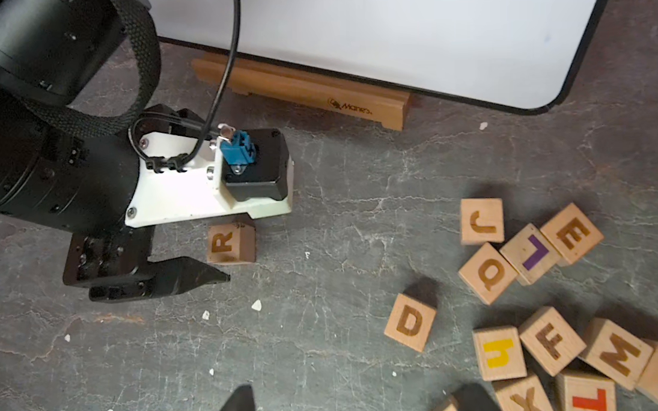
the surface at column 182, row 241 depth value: 39 cm
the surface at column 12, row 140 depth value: 19 cm
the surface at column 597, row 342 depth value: 26 cm
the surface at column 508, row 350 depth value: 27 cm
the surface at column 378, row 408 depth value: 32 cm
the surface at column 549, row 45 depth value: 23 cm
